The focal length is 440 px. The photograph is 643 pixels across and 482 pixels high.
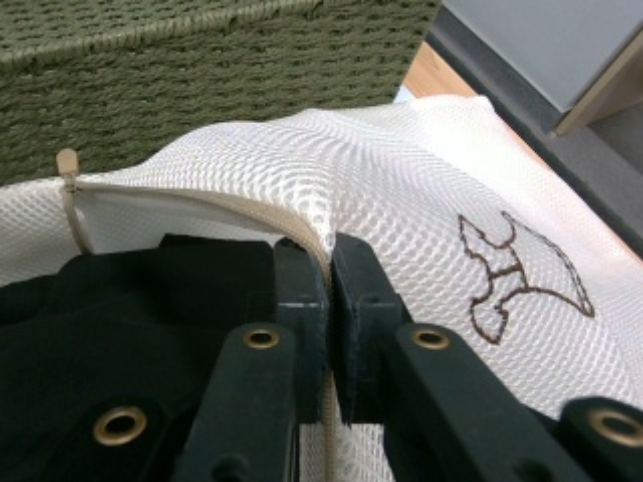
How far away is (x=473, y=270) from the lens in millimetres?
158

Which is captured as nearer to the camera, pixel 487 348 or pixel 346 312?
pixel 346 312

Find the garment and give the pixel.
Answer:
(57, 332)

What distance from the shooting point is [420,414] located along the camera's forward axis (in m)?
0.063

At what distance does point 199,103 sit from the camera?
26.5cm

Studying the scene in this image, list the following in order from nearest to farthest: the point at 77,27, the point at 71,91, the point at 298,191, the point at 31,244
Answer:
1. the point at 298,191
2. the point at 31,244
3. the point at 71,91
4. the point at 77,27

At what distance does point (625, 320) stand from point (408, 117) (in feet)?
0.694

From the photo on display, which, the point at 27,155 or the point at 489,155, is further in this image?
the point at 489,155

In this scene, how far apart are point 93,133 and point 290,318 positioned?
21.9 centimetres

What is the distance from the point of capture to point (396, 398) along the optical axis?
0.235ft

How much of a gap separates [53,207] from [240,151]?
0.084 m

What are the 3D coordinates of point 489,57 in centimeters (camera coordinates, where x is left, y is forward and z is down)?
(-52.5, 143.2, -58.2)

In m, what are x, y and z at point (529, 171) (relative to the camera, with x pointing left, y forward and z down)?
(-0.171, 0.378, -0.057)

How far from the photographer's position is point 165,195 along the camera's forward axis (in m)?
0.142

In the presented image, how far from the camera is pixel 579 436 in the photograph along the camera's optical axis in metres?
0.058

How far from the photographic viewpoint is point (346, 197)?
13.8 cm

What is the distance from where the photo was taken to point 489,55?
1.430 metres

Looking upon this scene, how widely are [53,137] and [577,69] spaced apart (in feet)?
4.585

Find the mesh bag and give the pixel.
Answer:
(416, 181)
